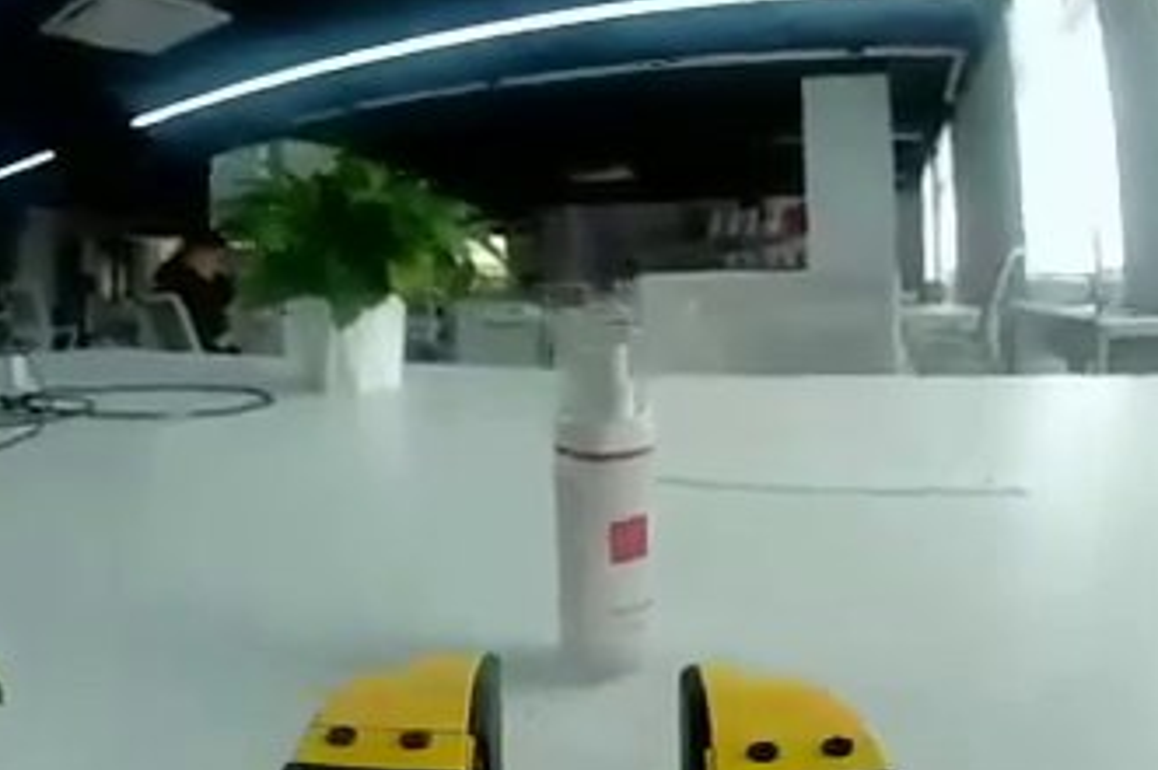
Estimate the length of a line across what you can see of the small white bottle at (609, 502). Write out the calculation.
True size ≈ 3.2 cm
Endpoints: (558, 502), (652, 502)
Apparent size = 652 - 558 = 94 px
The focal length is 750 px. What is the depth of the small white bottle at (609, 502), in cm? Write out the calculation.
Distance from the camera = focal length · true size / apparent size = 750 · 3.2 / 94 = 25.5 cm
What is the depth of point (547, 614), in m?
0.30
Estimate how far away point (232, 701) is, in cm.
20.8
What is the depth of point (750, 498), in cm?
46.9
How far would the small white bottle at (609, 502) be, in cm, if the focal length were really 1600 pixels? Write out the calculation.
Distance from the camera = focal length · true size / apparent size = 1600 · 3.2 / 94 = 54.5 cm
